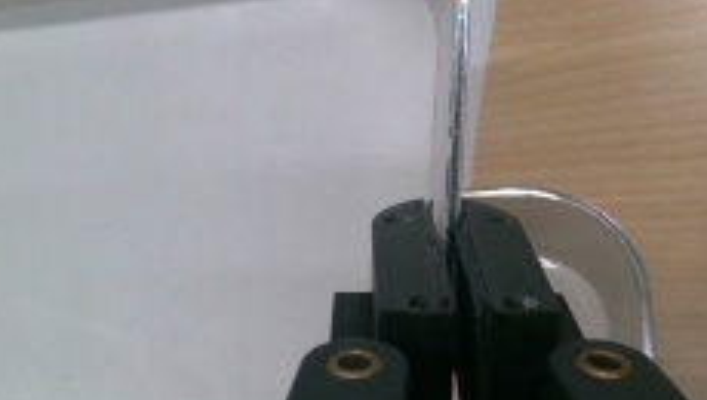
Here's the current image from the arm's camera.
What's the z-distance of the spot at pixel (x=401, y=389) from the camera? 6 centimetres
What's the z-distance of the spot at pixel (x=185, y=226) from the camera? 14 centimetres
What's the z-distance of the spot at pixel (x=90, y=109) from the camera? 16 centimetres
